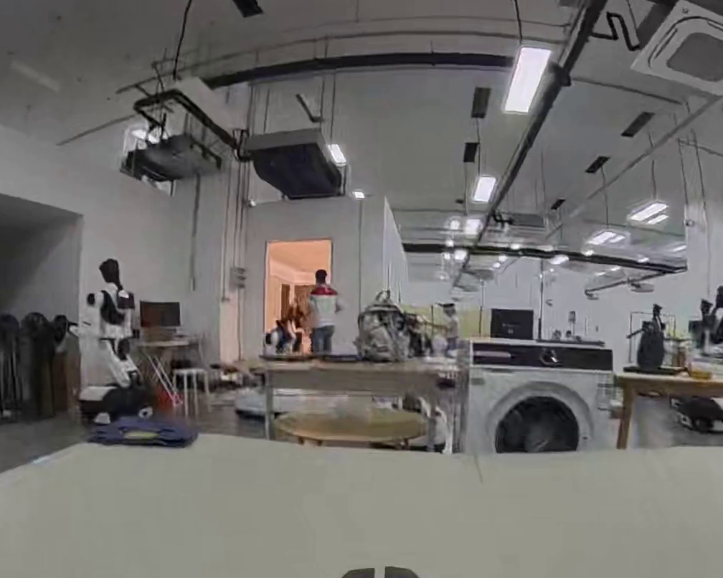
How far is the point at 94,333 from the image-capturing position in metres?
3.24

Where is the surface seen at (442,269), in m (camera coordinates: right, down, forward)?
(1.685, -0.444, 8.491)

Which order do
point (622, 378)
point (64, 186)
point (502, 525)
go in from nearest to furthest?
point (502, 525)
point (622, 378)
point (64, 186)

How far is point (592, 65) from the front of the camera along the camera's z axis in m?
5.24

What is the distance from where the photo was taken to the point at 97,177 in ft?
15.05

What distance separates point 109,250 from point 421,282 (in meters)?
5.93

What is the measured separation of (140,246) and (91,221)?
0.96 m

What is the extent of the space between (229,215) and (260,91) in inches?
89.02

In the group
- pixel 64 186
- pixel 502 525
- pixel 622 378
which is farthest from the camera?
pixel 64 186

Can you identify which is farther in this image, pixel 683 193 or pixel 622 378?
pixel 683 193

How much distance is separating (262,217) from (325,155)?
1.77 metres

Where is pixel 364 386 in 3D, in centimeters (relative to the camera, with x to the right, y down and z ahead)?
(1.0, 39.4, 163.0)

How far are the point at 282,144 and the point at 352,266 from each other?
7.490 ft

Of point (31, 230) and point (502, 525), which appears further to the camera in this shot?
point (31, 230)

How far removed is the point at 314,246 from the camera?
701.8 centimetres

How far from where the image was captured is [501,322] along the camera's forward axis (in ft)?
25.87

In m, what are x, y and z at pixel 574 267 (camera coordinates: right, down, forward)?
(4.338, -0.631, 7.743)

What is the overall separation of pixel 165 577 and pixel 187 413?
158.32 inches

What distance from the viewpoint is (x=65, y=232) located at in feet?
14.21

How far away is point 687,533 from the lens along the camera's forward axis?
0.44m

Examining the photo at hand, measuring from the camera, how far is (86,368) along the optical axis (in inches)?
164.47

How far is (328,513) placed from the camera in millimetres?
594

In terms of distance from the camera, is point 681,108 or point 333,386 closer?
point 333,386
